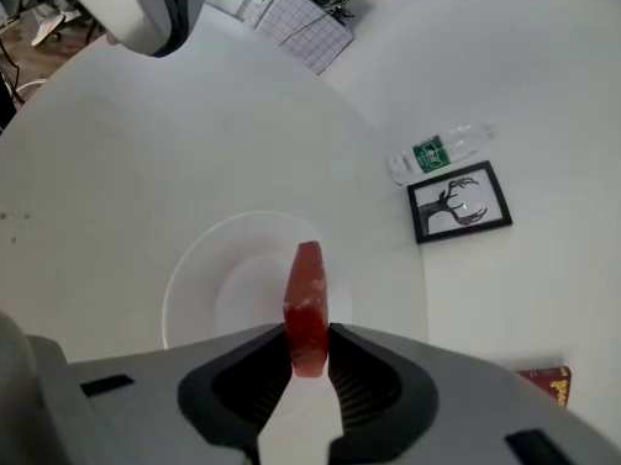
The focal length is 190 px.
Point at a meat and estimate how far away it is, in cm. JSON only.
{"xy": [305, 306], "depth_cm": 9.4}
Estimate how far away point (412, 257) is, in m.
0.35
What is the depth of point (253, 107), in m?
0.17
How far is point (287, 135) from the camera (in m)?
0.19
